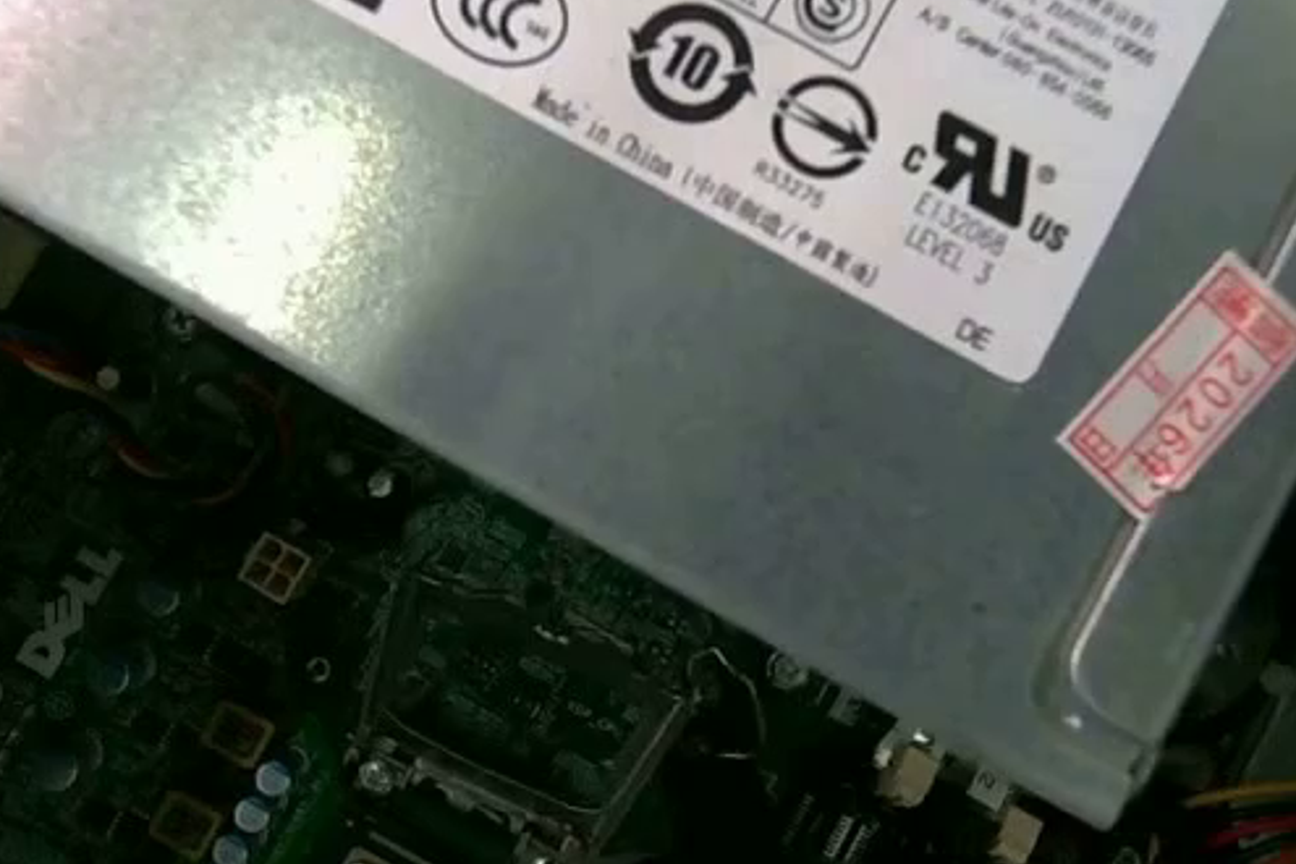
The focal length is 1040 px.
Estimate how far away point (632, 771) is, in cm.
19.5
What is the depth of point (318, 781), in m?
0.192
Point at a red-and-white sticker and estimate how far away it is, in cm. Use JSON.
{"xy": [1166, 412], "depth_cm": 5.8}
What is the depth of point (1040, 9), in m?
0.059
